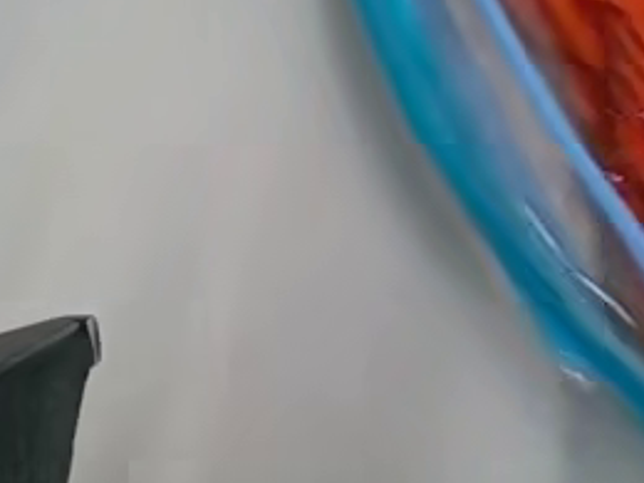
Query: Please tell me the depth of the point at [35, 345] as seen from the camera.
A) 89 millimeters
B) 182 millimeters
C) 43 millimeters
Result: A)
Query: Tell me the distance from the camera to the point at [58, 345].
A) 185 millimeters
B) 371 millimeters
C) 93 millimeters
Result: C)
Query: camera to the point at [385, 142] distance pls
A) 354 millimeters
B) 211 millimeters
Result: B)
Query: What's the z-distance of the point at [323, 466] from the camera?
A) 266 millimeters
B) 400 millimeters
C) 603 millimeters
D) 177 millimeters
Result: D)
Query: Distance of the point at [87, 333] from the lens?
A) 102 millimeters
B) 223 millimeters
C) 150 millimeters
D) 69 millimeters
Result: A)
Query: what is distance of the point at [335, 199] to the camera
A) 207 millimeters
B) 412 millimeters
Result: A)
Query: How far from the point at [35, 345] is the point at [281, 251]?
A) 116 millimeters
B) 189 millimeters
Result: A)
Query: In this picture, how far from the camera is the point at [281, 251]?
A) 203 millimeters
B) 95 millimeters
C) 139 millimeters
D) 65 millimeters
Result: A)
